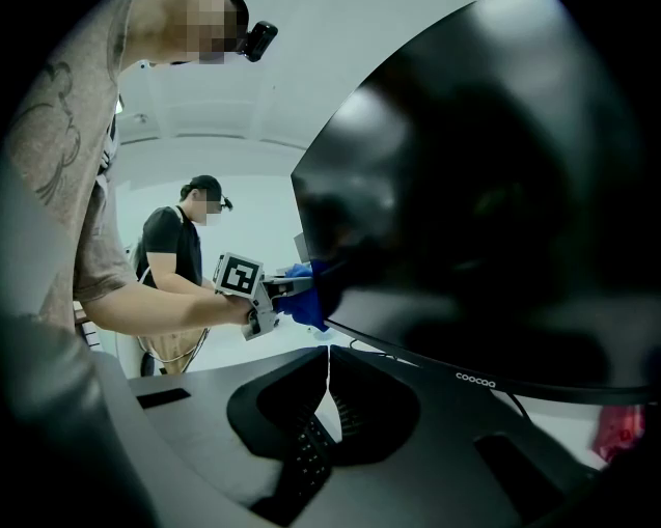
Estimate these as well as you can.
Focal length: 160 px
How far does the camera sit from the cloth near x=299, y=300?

Roughly 336 mm

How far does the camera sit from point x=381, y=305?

Roughly 202 mm

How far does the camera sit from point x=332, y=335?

Roughly 486 mm

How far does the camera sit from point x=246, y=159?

Roughly 2073 mm

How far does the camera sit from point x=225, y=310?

Roughly 254 mm

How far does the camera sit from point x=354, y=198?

Roughly 195 mm

